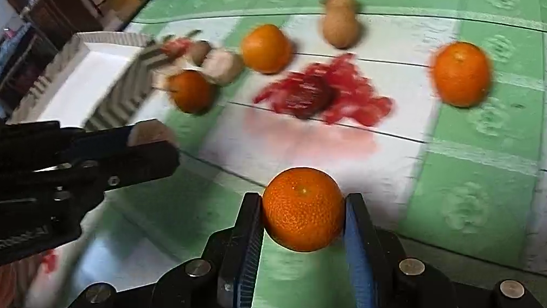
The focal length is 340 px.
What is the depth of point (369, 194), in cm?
15.0
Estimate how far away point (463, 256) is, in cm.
11.6
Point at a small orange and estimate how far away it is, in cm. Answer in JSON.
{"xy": [304, 209], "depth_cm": 10.6}
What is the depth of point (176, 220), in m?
0.186
